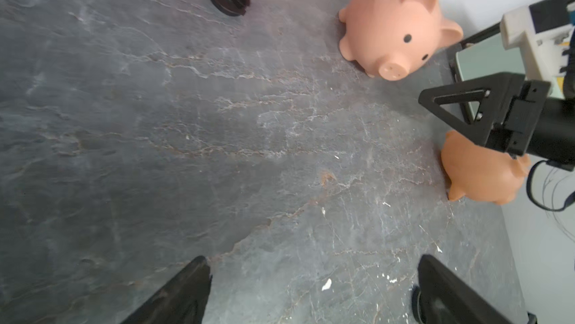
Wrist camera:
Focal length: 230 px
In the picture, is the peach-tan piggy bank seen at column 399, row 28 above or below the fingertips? above
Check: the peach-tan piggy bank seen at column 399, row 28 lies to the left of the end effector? no
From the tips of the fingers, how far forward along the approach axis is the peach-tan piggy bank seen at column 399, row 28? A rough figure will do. 7 in
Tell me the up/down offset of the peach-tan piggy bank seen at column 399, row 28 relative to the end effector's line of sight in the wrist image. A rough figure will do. up by 3 in
